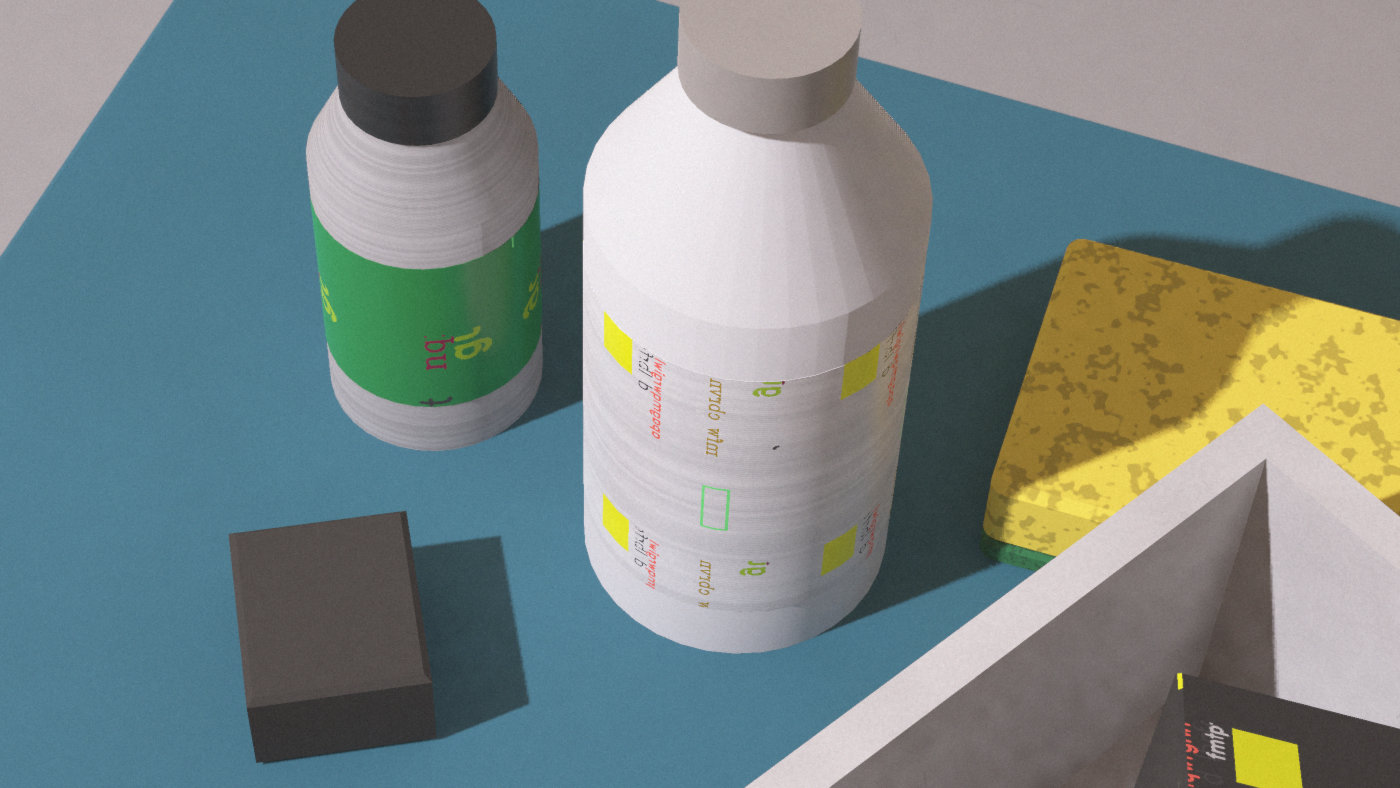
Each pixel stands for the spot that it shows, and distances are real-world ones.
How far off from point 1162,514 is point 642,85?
0.684 ft

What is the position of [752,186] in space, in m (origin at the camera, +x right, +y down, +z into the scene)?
(0.009, -0.035, 0.485)

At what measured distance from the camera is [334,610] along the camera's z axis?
0.550 m

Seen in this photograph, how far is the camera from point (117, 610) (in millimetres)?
576

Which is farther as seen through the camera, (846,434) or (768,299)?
(846,434)

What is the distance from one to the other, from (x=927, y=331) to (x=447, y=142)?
13.2cm

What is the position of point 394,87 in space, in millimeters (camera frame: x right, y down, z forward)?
(-56, -56, 531)

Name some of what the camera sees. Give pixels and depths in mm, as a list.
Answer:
- bottle (749, 329): 494 mm

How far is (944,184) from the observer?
652 mm

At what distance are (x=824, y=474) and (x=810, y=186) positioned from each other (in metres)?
0.067

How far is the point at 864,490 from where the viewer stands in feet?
1.795

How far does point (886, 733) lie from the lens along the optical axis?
1.563 feet

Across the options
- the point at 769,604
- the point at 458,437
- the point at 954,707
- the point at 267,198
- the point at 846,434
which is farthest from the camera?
the point at 267,198

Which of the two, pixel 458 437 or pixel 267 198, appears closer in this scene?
pixel 458 437

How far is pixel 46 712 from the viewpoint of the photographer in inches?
22.08

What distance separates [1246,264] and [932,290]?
0.230 ft

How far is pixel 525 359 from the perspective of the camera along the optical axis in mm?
596

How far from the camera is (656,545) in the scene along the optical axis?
552 mm
